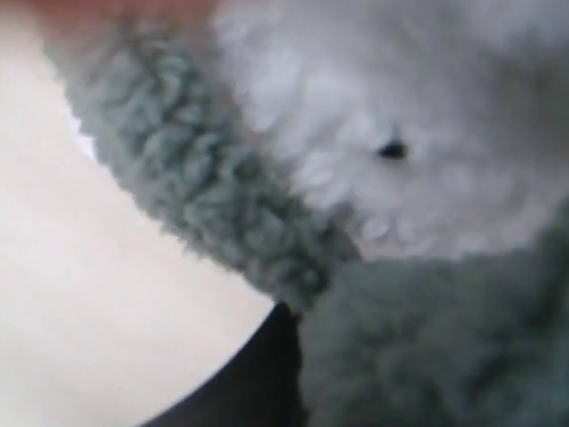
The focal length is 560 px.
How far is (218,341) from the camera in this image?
174 millimetres

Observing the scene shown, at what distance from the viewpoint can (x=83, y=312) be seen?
0.19 m

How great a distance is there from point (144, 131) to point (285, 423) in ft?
0.32

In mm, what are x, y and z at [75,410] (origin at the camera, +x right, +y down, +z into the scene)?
(-65, 61, 185)

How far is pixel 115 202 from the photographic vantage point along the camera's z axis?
188 millimetres

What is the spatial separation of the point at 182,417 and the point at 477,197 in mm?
98

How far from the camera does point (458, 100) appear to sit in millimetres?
141

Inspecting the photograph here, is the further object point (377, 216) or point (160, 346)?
point (160, 346)

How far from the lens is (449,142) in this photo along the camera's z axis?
142mm

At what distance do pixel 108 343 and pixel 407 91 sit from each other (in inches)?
4.75

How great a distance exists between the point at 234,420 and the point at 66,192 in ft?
0.49

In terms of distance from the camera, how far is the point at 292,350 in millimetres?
84

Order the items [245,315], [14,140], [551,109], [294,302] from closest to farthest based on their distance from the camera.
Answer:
1. [294,302]
2. [551,109]
3. [245,315]
4. [14,140]

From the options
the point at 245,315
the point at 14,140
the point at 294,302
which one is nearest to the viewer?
the point at 294,302

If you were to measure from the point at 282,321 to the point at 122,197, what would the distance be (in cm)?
11.1

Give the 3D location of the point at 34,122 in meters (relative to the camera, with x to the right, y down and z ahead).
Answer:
(-0.087, -0.032, 0.201)

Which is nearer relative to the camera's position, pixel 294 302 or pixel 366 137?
pixel 294 302

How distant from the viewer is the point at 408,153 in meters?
0.15

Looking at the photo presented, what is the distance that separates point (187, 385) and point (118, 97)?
88mm

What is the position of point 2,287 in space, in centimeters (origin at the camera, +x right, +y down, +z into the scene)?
(-9.4, 2.5, 19.7)

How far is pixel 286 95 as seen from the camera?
160mm

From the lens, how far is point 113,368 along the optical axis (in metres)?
0.18

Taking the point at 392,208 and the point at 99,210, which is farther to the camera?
the point at 99,210
